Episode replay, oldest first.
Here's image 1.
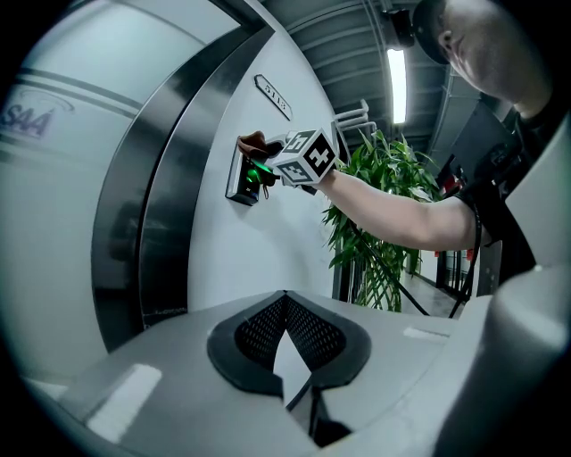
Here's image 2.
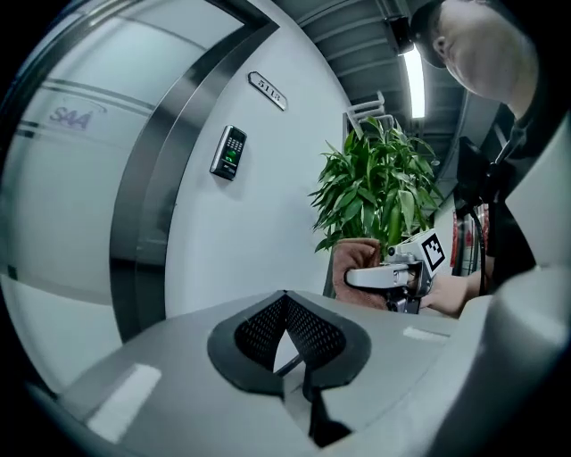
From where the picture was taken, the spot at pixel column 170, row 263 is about 316 mm away.
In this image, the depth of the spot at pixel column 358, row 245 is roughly 195 mm.
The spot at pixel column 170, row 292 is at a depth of 309 mm.
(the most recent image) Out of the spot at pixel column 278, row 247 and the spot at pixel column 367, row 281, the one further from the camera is the spot at pixel column 278, row 247.
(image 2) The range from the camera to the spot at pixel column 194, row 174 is 351 mm.
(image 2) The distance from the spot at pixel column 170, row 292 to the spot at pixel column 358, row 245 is 508 mm.
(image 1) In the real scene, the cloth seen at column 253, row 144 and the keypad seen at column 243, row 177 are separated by 84 mm, point to point.
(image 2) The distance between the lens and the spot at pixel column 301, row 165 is 716 mm.
